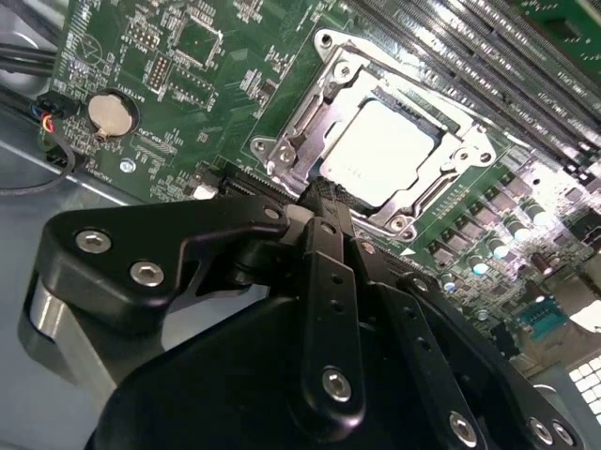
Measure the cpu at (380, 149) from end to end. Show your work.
True span ≈ 4.3 cm
Edge pixels: (352, 193), (403, 117)
Span in pixels = √((403 - 352)² + (193 - 117)²) = 92 px
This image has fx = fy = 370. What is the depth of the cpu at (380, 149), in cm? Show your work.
Depth = focal length · true span / span in pixels = 370 · 4.3 / 92 = 17.3 cm
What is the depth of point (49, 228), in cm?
6.9
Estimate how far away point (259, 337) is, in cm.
7.4
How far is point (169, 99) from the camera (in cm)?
17.0
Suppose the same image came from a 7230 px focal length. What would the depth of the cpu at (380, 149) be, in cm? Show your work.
Depth = focal length · true span / span in pixels = 7230 · 4.3 / 92 = 337.9 cm
